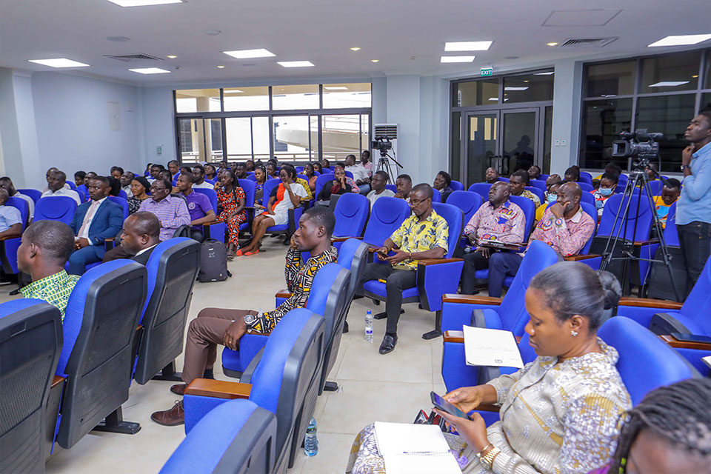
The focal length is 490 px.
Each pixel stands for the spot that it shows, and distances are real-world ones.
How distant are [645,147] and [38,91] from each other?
11347 mm

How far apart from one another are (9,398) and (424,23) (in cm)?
646

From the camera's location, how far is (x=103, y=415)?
2.24 meters

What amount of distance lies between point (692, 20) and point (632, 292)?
416cm

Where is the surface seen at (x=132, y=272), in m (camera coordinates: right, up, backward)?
(-0.96, -0.15, -2.10)

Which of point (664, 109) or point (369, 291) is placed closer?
point (369, 291)

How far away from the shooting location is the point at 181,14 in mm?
5910

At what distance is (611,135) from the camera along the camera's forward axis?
371 inches

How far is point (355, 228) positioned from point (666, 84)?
23.4 ft

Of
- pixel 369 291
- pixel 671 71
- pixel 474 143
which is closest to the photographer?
pixel 369 291

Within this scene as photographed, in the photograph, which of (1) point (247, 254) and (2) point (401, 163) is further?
(2) point (401, 163)

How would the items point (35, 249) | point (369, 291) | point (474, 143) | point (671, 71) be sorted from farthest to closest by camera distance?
point (474, 143) → point (671, 71) → point (369, 291) → point (35, 249)

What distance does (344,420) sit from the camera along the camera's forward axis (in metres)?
2.63

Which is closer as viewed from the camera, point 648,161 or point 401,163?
point 648,161

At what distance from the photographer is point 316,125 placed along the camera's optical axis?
43.0 feet

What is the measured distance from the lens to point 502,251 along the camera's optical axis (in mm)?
4203

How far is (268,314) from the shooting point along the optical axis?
2.47 meters

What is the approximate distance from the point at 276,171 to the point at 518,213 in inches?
264

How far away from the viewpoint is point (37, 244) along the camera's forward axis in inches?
86.6

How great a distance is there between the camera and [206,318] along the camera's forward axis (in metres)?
2.57

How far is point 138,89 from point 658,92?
41.1 feet

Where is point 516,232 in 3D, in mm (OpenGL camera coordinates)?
(1434, 36, -4340)

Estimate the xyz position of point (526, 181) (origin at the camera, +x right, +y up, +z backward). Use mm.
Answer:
(2123, 695, -6062)
